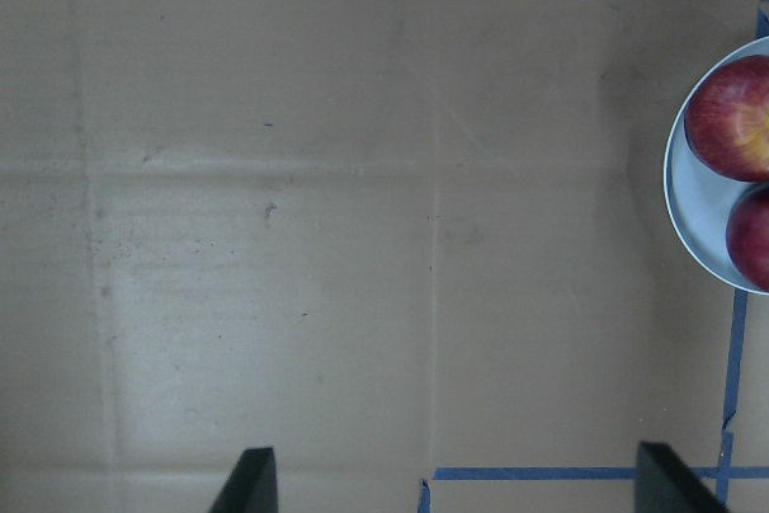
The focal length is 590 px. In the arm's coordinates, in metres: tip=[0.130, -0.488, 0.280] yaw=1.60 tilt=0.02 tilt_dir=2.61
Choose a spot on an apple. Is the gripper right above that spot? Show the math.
Apple: pixel (749, 116)
Where the gripper would land: (423, 292)
Error right in the image ≈ 0.197 m
Error up in the image ≈ 0.116 m
Image right, in the arm's axes = (cos(yaw), sin(yaw)) = (cos(1.60), sin(1.60)) = (-0.029, 1.000)
Image up, in the arm's axes = (-sin(yaw), cos(yaw)) = (-1.000, -0.029)
Move = error right × image right + error up × image up = 0.197 × (-0.029, 1.000) + 0.116 × (-1.000, -0.029) = (-0.122, 0.194) m
Target = tip + move = (0.130, -0.488) + (-0.122, 0.194) = (0.008, -0.294) m
Distance to move = √((-0.122)² + 0.194²) = 0.229 m
Lined up (within 0.02 m)? 0.229 ≥ 0.02, so no
